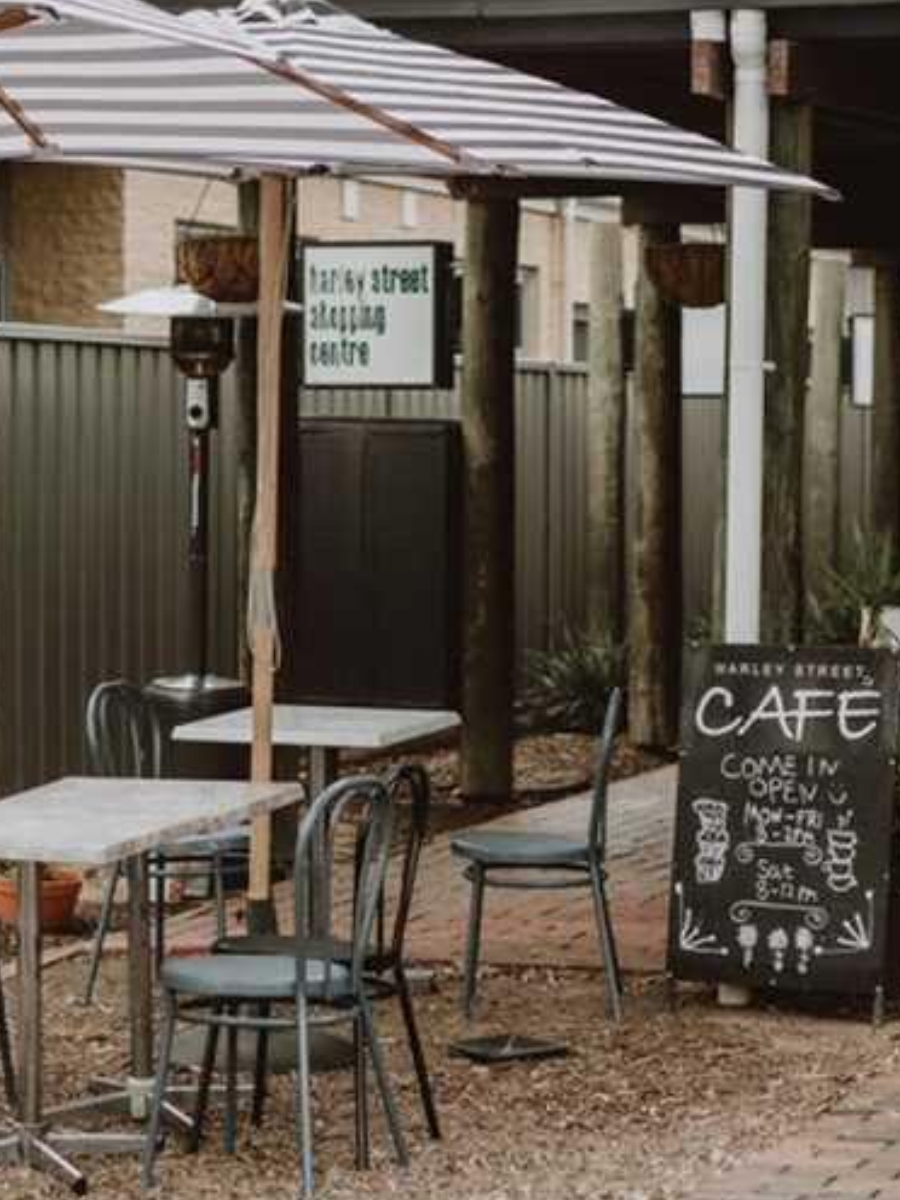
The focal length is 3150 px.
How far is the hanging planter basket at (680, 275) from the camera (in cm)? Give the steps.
Edges: (644, 266), (726, 266)
True span ≈ 37.4 cm
Apparent span = 726 - 644 = 82 px
Distance from the camera = focal length · true span / apparent span = 3150 · 37.4 / 82 = 1436.7 cm
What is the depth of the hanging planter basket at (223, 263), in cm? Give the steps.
Edges: (177, 268), (259, 268)
True span ≈ 31.2 cm
Apparent span = 259 - 177 = 82 px
Distance from the camera = focal length · true span / apparent span = 3150 · 31.2 / 82 = 1198.5 cm
